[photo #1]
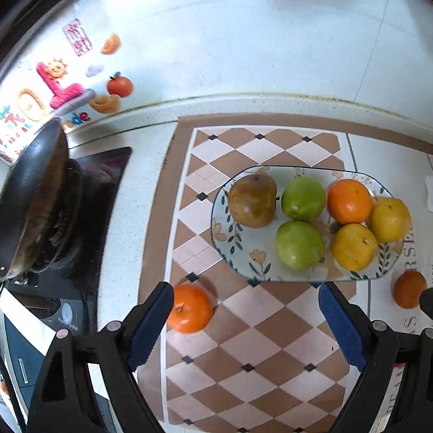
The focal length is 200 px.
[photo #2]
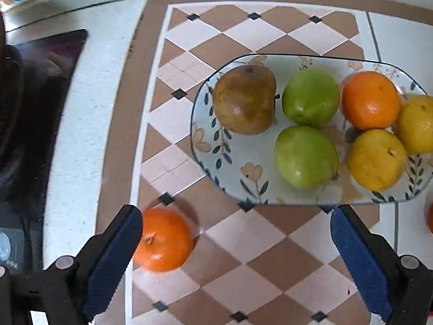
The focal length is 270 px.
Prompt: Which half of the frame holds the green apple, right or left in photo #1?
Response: right

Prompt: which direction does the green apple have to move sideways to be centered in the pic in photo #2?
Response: left

